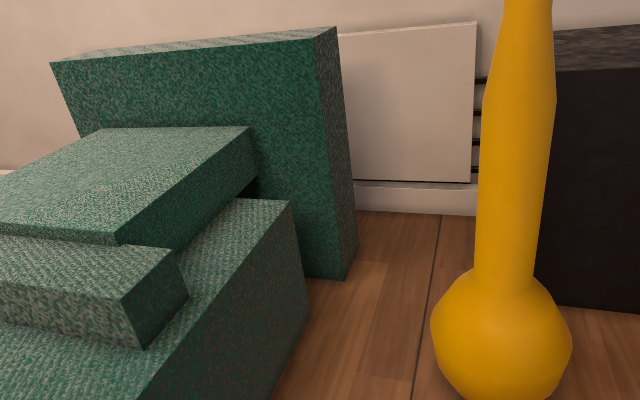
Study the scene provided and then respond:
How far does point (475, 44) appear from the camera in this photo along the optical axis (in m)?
1.212

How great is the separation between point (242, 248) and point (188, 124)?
478 mm

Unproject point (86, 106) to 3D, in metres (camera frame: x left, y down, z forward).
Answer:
(0.678, -0.272, 1.229)

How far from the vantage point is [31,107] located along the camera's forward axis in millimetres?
1989

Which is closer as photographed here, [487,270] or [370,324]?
[487,270]

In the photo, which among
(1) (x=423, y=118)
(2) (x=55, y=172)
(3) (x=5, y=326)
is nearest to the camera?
(3) (x=5, y=326)

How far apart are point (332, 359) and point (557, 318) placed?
0.492m

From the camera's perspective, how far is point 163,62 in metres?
1.072

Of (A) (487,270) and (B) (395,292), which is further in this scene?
(B) (395,292)

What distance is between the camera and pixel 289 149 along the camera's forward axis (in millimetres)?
1078

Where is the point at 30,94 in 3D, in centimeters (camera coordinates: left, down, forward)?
(133.4, -48.6, 194.9)

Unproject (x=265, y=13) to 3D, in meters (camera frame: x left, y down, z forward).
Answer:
(0.182, -0.623, 1.414)

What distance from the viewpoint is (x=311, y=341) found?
105.8 centimetres

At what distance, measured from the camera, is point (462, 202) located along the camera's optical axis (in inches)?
56.80

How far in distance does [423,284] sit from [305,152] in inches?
19.63

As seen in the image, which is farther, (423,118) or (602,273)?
(423,118)

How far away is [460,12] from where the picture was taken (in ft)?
4.031

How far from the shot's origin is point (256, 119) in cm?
106.6

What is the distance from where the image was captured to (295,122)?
1035 mm

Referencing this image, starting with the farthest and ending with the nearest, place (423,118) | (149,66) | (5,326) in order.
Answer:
(423,118), (149,66), (5,326)

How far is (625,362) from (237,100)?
1.049 metres

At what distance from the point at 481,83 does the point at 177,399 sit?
1161mm

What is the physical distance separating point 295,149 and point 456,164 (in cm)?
61.3
